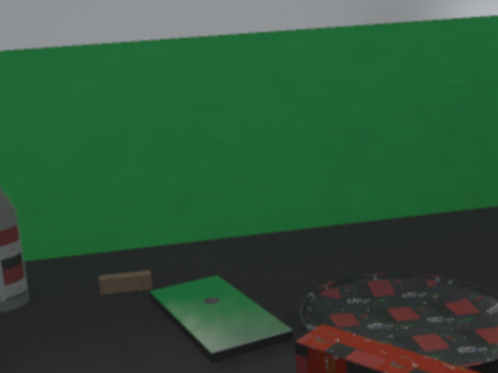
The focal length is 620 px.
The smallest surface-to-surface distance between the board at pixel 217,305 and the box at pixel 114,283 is 0.03 metres.
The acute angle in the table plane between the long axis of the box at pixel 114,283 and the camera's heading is 79°.
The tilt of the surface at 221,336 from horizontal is 0°.
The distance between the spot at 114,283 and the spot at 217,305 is 0.16 metres.
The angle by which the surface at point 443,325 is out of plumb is 90°.
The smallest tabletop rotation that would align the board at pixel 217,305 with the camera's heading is 28°.
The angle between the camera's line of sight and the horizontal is 14°.
